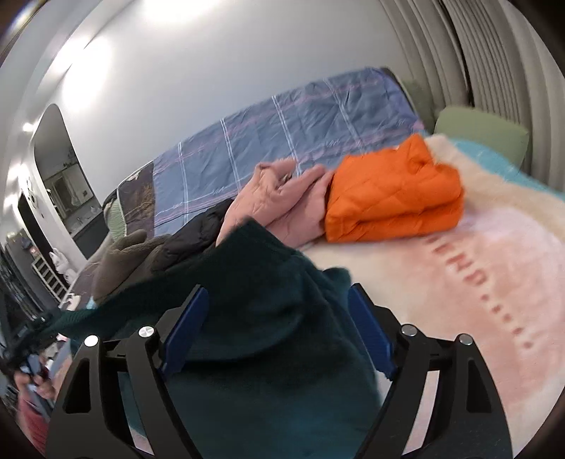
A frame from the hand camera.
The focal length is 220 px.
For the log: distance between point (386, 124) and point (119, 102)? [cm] 178.1 cm
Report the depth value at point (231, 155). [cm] 107.5 cm
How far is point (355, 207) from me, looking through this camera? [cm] 31.0 cm
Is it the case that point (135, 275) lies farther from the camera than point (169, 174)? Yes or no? no
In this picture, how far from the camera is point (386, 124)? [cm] 87.9 cm
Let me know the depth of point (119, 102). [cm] 107.1 cm
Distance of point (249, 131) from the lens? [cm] 105.2 cm
